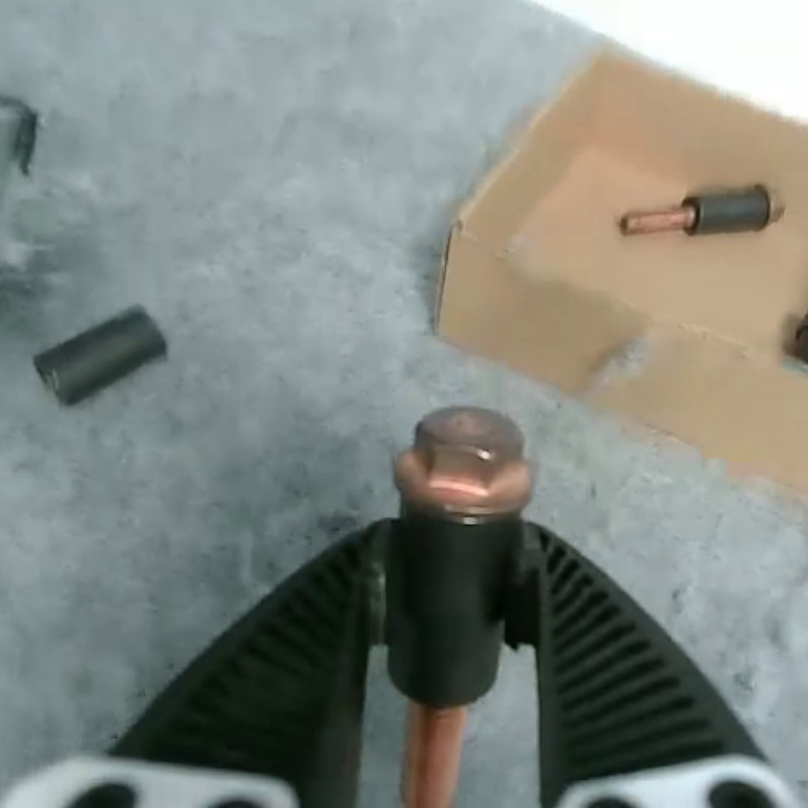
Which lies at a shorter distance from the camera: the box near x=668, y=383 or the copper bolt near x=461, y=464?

The copper bolt is closest.

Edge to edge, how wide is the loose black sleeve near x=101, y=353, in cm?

Approximately 1.8 cm.

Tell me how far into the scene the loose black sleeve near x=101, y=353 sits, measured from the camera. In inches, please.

About 9.4 in.

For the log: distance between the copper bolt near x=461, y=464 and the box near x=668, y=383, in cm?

I'd say 15.3 cm.

